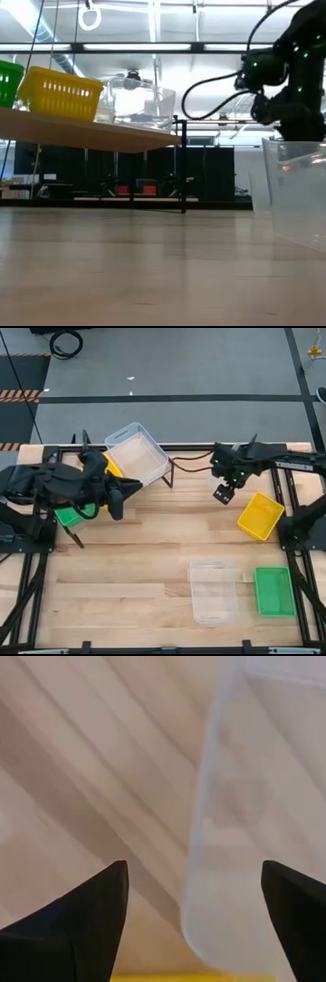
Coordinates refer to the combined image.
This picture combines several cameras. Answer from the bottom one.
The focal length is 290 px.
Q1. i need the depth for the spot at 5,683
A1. 16.9cm.

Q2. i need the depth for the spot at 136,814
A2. 18.3cm.

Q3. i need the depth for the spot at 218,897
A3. 19.3cm.

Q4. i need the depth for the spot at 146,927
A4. 19.8cm.

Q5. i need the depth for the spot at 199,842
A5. 18.6cm.

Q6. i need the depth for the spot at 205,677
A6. 16.6cm.

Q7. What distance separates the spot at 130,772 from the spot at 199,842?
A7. 6.1cm.

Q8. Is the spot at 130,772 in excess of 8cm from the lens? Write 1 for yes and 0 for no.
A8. 1

